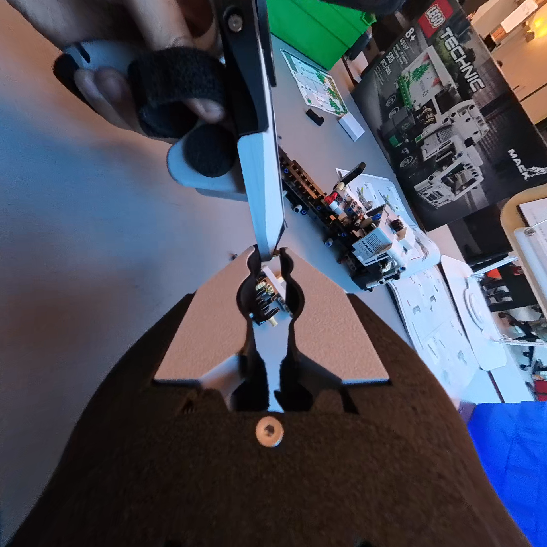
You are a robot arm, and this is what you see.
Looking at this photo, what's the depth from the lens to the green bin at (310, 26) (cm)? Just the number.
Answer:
39.6
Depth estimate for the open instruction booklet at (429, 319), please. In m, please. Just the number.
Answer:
0.357
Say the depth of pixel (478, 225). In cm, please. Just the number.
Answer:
113.8
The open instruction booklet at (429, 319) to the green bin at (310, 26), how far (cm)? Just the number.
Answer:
52.9
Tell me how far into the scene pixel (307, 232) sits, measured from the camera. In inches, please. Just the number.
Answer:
10.8
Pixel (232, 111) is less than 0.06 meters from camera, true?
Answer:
no
